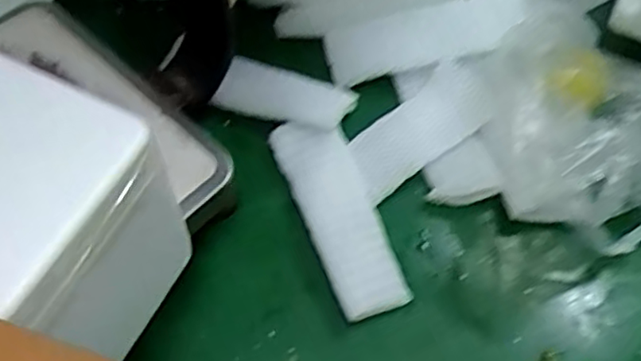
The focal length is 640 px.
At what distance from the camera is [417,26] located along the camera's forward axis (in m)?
0.723

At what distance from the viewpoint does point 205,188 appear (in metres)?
0.533

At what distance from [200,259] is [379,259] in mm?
172

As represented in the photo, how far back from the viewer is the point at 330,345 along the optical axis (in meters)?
0.570

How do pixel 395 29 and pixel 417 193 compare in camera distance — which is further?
pixel 395 29

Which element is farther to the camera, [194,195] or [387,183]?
[387,183]

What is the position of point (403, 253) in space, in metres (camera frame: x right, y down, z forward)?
(0.081, 0.071, 0.624)

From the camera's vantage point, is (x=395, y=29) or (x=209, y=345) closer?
(x=209, y=345)

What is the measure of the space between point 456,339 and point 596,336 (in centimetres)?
13.0

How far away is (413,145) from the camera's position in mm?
655

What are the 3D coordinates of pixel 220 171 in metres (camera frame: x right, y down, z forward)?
(-0.086, -0.008, 0.546)

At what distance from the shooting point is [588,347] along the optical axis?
0.580 metres

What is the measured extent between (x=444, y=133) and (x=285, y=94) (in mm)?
175

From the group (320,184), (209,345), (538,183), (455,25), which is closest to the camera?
(538,183)

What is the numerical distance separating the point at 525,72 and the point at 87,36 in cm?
43.3

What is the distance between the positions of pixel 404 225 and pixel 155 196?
30.0cm

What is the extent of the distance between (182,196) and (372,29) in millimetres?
323

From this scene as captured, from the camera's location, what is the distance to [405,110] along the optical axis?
676mm

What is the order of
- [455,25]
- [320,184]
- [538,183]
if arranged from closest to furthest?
[538,183]
[320,184]
[455,25]

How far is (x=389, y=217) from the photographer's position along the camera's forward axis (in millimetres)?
633

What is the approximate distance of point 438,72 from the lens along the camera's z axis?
68.6cm

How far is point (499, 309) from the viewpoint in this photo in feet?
1.969

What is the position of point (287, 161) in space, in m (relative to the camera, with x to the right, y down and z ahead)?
(-0.033, -0.019, 0.635)
